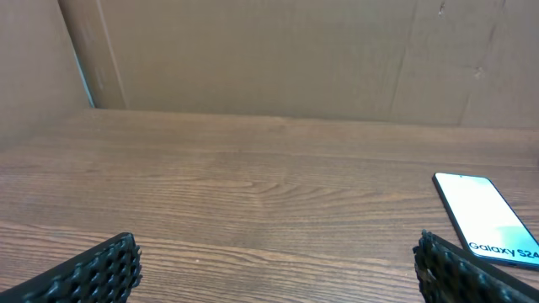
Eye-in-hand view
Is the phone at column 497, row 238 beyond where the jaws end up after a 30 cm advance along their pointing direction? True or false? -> false
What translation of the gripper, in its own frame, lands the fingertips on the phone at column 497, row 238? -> right 25.4 cm, then down 14.8 cm, then forward 15.9 cm
